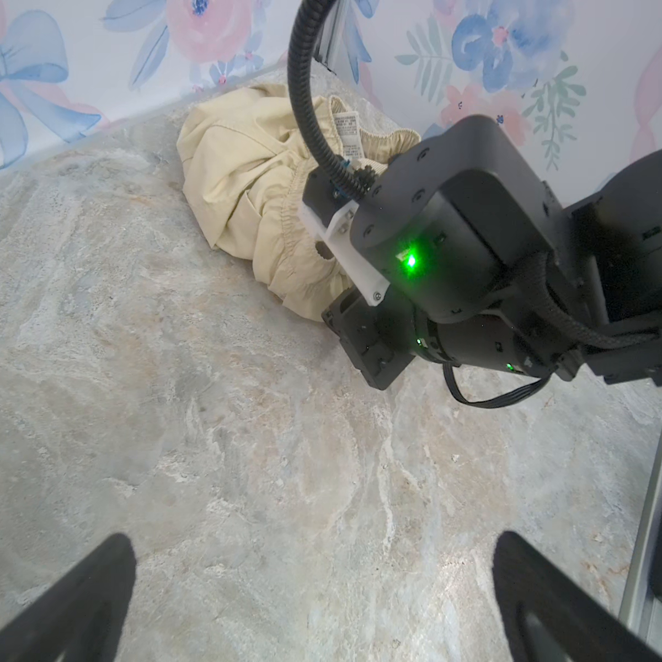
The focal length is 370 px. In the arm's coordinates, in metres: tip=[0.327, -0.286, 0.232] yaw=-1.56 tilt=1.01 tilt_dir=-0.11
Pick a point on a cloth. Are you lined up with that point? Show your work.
Cloth: at (243, 150)
Where the gripper would land, going straight down: (254, 566)
Gap right in the image ≈ -0.040 m
Gap up in the image ≈ 0.326 m
Image right, in the arm's axes = (cos(yaw), sin(yaw)) = (cos(-1.56), sin(-1.56)) = (0.011, -1.000)
Image up, in the arm's axes = (-sin(yaw), cos(yaw)) = (1.000, 0.011)
Move = gap right × image right + gap up × image up = -0.040 × (0.011, -1.000) + 0.326 × (1.000, 0.011) = (0.326, 0.044) m
Target = tip + move = (0.327, -0.286) + (0.326, 0.044) = (0.653, -0.242) m
Length of the move = √(0.326² + 0.044²) = 0.329 m
Lined up (within 0.02 m)? 0.329 ≥ 0.02, so no
